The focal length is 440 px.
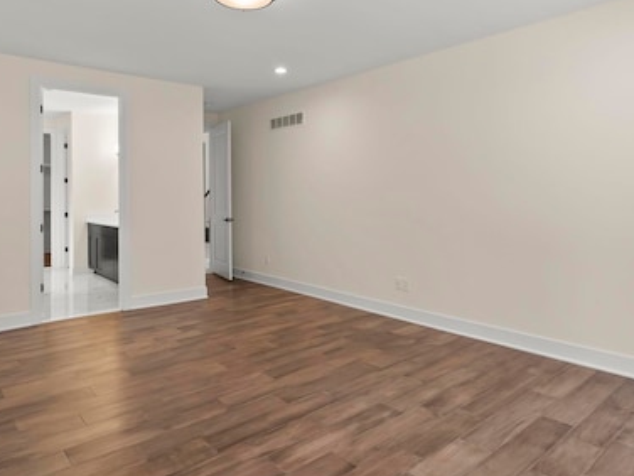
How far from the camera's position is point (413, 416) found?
108 inches

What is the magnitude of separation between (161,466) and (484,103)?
12.0 ft

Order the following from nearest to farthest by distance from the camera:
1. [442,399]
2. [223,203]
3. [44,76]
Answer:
[442,399]
[44,76]
[223,203]

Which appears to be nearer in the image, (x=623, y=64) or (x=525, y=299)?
(x=623, y=64)

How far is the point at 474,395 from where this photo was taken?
9.84 ft

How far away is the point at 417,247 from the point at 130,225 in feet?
10.8

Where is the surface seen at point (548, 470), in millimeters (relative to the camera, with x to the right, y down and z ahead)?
(1118, 1099, 2210)

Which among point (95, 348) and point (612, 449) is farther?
point (95, 348)

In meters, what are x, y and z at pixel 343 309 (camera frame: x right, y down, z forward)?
(0.32, 0.81, 5.26)

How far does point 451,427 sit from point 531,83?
277 centimetres

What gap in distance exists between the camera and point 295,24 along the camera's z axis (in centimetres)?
354

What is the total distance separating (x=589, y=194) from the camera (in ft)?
11.0

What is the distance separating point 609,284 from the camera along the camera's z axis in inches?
130

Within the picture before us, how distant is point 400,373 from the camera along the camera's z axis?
3.37 m

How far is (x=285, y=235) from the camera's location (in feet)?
20.9

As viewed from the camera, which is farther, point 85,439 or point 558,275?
point 558,275

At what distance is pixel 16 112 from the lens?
4456 millimetres

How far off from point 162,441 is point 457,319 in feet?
9.36

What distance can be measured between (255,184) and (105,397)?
429 centimetres

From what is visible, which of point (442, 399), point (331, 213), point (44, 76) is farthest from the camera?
point (331, 213)

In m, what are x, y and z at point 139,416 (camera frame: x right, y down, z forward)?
(-1.06, 1.05, 2.78)

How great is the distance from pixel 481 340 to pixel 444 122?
209 centimetres

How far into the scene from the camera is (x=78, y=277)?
7332mm
